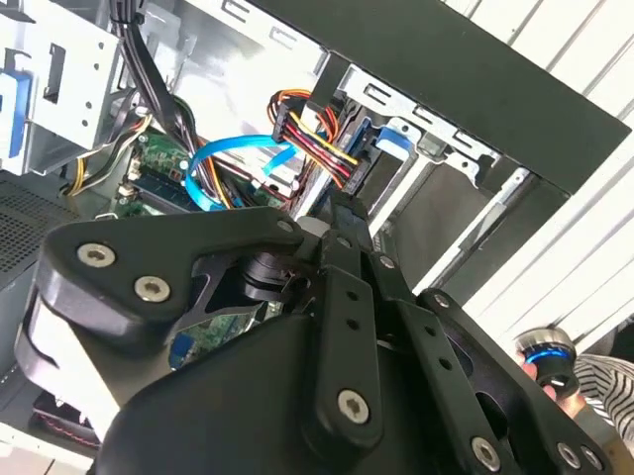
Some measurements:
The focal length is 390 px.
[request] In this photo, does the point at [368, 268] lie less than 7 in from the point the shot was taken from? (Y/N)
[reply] Y
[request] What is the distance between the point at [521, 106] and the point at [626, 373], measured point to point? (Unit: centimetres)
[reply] About 75.0 cm
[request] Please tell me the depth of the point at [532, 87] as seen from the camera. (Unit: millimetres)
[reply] About 162 mm
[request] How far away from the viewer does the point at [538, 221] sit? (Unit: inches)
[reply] About 7.5 in
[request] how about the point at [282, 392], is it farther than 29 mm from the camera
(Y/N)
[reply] Y
